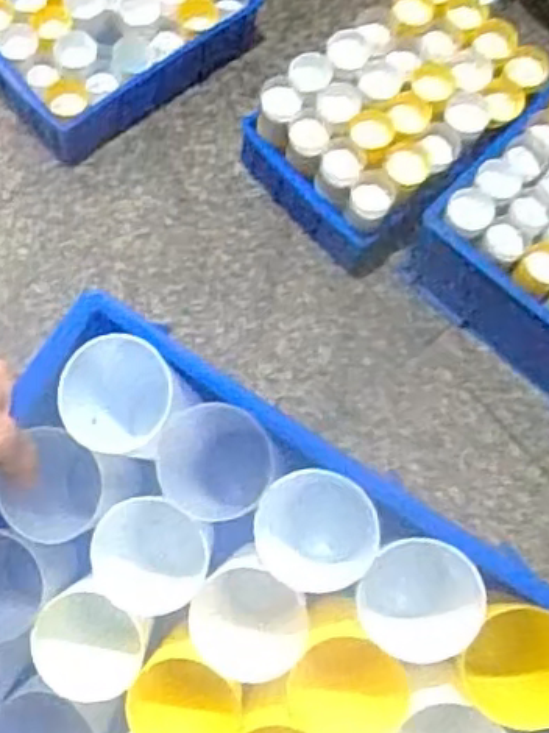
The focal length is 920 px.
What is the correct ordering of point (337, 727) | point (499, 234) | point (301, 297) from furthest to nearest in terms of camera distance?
point (301, 297) > point (499, 234) > point (337, 727)

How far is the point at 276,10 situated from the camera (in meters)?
1.565

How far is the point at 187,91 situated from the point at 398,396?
58.7 centimetres

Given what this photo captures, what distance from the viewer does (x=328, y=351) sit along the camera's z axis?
4.627 ft

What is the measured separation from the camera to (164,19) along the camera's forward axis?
4.781 feet

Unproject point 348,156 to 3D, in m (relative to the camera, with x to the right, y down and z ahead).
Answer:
(0.098, -0.285, 1.323)

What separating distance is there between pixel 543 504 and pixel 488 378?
0.647ft

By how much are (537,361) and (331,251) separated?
33.5 centimetres

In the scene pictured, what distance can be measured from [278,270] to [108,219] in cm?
27.4

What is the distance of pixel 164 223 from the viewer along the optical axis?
4.705ft

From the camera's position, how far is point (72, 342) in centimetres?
48.7

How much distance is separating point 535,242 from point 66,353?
0.928 m

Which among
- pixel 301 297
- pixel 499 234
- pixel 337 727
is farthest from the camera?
pixel 301 297

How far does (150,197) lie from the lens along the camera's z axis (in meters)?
1.443

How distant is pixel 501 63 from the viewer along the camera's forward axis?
137.1 centimetres

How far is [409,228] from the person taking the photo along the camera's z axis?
1351 millimetres

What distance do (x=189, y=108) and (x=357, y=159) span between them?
0.334 meters

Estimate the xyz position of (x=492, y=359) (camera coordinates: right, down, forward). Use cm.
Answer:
(31.4, -0.6, 139.9)

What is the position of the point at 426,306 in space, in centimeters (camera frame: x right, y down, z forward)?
(22.1, -8.5, 141.5)

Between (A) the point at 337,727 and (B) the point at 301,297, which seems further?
(B) the point at 301,297

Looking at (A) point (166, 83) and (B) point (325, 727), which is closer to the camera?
(B) point (325, 727)

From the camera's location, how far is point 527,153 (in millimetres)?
1336

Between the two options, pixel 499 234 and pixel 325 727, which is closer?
pixel 325 727
